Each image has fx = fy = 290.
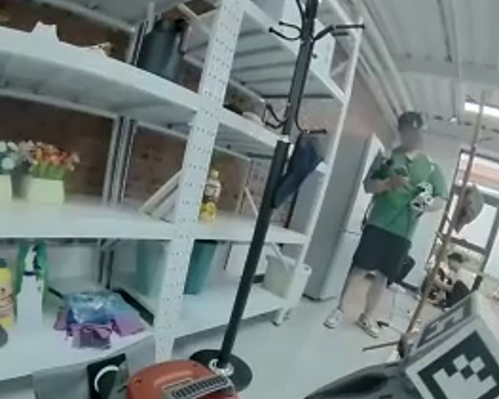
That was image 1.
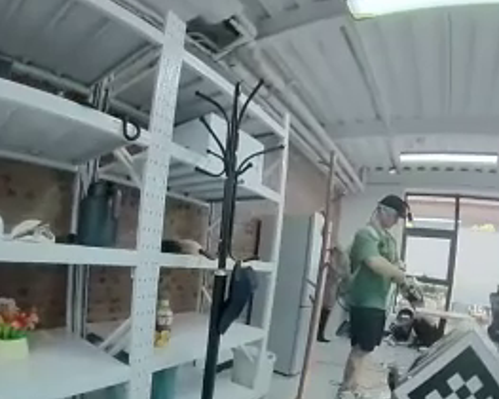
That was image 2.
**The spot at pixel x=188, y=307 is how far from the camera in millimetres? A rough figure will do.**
about 2008 mm

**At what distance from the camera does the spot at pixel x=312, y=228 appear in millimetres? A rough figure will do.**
about 2550 mm

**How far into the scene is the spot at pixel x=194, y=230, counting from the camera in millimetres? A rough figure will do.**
about 2114 mm

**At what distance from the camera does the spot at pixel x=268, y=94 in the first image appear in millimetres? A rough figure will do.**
about 2003 mm

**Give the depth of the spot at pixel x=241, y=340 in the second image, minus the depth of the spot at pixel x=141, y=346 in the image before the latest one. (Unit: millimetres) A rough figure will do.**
940 mm

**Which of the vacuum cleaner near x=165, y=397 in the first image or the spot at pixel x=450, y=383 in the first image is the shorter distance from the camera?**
the spot at pixel x=450, y=383 in the first image

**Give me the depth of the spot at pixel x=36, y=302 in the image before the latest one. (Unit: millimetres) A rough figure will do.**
about 729 mm

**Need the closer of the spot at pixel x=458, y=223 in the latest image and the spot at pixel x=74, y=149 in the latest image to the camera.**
the spot at pixel x=74, y=149 in the latest image

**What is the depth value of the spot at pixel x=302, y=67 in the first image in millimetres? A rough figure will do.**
about 1075 mm

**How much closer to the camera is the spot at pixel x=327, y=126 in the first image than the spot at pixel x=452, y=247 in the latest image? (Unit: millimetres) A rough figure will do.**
1612 mm

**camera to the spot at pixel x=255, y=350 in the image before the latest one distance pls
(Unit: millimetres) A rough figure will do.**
about 1374 mm

